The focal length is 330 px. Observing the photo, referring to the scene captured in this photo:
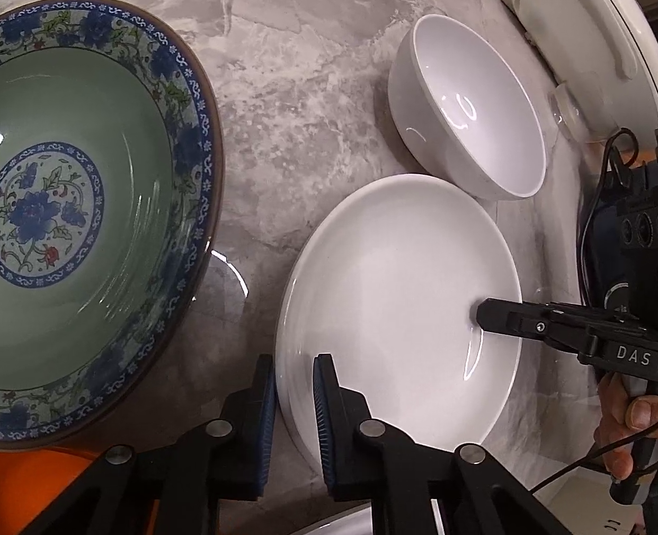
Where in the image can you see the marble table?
[294, 76]

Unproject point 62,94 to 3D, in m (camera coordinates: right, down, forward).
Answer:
(-0.100, -0.071, 0.083)

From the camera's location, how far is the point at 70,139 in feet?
0.29

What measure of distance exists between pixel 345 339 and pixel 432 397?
62 millimetres

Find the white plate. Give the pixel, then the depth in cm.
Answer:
(400, 309), 15.4 cm

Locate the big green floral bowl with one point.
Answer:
[40,229]

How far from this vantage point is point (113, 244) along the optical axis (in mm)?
96

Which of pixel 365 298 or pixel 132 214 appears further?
pixel 365 298

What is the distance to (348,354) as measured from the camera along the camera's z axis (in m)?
0.14

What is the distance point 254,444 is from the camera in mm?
69

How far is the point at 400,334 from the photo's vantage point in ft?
0.50

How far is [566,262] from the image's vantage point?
0.24 m

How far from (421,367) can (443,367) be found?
15mm

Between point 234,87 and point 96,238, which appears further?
point 234,87

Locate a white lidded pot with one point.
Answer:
(596, 33)

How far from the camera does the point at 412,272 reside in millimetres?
159

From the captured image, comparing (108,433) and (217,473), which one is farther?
(108,433)

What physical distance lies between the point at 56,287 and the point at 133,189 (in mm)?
45

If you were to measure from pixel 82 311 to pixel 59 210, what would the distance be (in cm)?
3.8

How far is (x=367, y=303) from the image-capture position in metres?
0.14

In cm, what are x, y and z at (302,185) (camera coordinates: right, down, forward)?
(-1.1, -3.4, 13.2)

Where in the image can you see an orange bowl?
[2, 501]

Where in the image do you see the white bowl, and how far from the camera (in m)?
[469,102], 0.195 m
